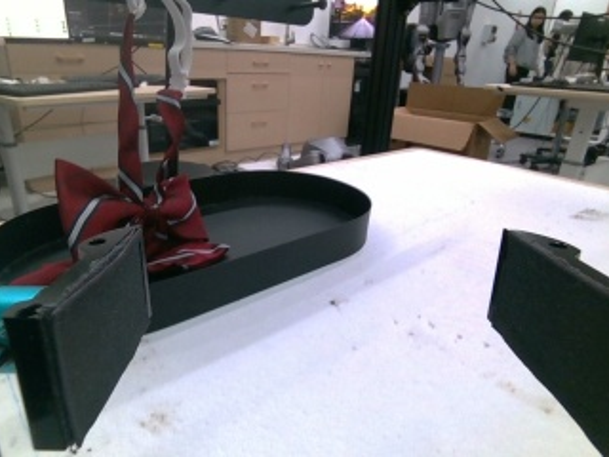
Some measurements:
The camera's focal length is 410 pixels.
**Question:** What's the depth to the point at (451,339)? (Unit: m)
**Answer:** approx. 0.24 meters

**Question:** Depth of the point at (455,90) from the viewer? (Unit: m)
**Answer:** approx. 2.17 meters

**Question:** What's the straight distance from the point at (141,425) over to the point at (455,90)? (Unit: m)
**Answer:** approx. 2.31 meters

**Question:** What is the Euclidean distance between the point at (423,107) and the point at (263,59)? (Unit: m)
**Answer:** approx. 1.38 meters

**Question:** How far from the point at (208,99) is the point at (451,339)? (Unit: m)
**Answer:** approx. 2.95 meters

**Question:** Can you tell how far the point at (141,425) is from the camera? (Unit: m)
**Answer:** approx. 0.17 meters

